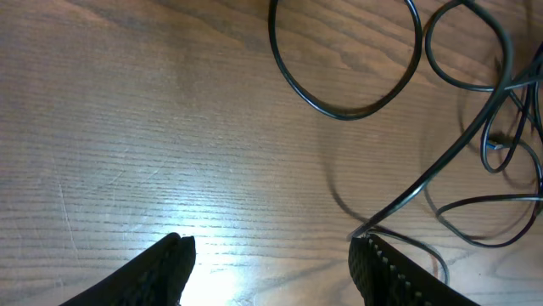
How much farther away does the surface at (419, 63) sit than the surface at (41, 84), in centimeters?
8.2 cm

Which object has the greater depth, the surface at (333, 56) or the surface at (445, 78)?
the surface at (445, 78)

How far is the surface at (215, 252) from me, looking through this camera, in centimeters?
23.2 cm

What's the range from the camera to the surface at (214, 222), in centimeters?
22.5 cm

